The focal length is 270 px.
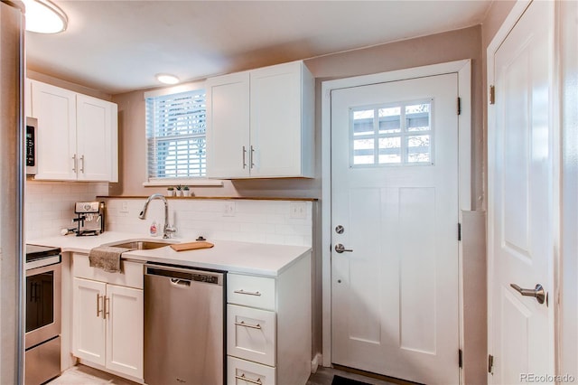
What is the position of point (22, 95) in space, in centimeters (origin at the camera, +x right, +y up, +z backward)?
(-65, 24, -67)

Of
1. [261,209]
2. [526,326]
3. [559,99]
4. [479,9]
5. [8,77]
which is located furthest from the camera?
[261,209]

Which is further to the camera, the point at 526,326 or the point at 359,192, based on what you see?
the point at 359,192

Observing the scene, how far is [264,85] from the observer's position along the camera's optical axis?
1976 mm

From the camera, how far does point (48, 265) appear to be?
200 centimetres

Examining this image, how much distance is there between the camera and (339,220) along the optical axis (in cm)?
210

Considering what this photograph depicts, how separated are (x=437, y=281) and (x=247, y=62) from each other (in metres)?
2.18

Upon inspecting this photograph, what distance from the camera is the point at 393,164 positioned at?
1.94 meters

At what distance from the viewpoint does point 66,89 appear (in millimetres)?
2467

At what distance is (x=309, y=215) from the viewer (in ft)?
6.84

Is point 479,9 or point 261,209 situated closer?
point 479,9

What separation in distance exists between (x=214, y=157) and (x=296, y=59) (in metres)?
1.03

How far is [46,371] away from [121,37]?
95.3 inches

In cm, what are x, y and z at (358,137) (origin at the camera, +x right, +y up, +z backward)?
(52, 40, -204)

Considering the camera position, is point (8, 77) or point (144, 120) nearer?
point (8, 77)

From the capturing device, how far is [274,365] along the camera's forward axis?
57.5 inches

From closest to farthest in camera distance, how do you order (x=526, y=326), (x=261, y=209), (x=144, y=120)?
1. (x=526, y=326)
2. (x=261, y=209)
3. (x=144, y=120)

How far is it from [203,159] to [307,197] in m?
1.13

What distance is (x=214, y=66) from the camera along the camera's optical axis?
2338mm

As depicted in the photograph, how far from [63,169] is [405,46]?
294 centimetres

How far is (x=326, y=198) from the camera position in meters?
2.12

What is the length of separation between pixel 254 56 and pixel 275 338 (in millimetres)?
1980

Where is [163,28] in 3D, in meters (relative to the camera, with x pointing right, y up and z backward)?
(-0.82, 1.07, -1.80)
